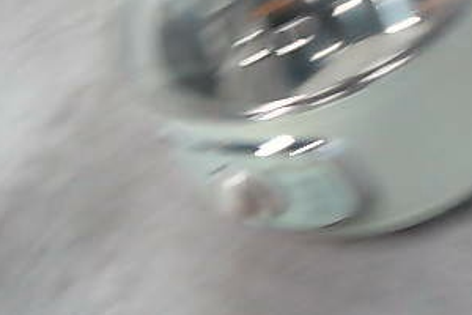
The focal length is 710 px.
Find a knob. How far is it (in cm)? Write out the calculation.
Location: (246, 196)
Edges: (217, 187), (283, 209)
Span in pixels = √((283 − 217)² + (209 − 187)²) = 70 px
Physical span ≈ 3.7 cm
Depth = focal length × physical span ÷ span in pixels = 710 × 3.7 ÷ 70 = 37.5 cm
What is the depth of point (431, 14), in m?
0.332
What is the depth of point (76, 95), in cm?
66.1
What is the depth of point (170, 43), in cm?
44.6
